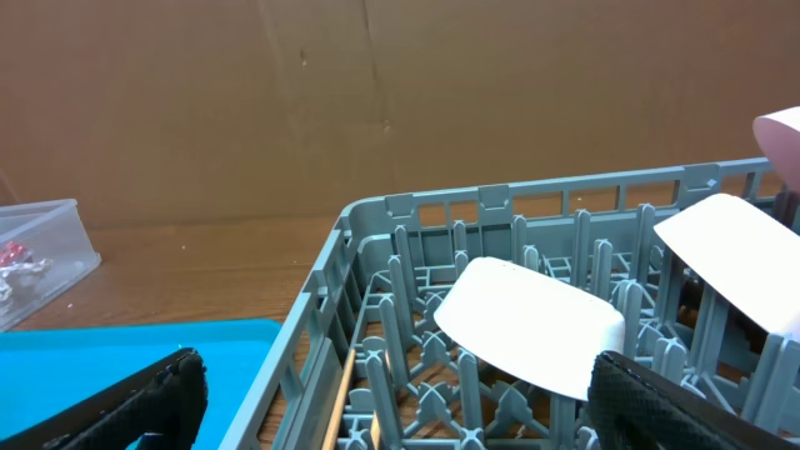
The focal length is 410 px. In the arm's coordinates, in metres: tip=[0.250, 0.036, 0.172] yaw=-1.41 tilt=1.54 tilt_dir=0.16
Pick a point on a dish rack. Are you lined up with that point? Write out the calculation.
Dish rack: at (443, 401)
Where the gripper would land if lowered vertically: below the image
Gap right in the image ~ 0.008 m
Gap up in the image ~ 0.119 m
Image right, in the arm's axes = (cos(yaw), sin(yaw)) = (cos(-1.41), sin(-1.41)) = (0.160, -0.987)
Image up, in the arm's axes = (-sin(yaw), cos(yaw)) = (0.987, 0.160)
Move = gap right * image right + gap up * image up = 0.008 * (0.160, -0.987) + 0.119 * (0.987, 0.160) = (0.119, 0.011) m
Target = tip + move = (0.250, 0.036) + (0.119, 0.011) = (0.369, 0.047) m
Length of the move = sqrt(0.119**2 + 0.011**2) = 0.120 m
Lined up (within 0.02 m)? 0.120 >= 0.02, so no
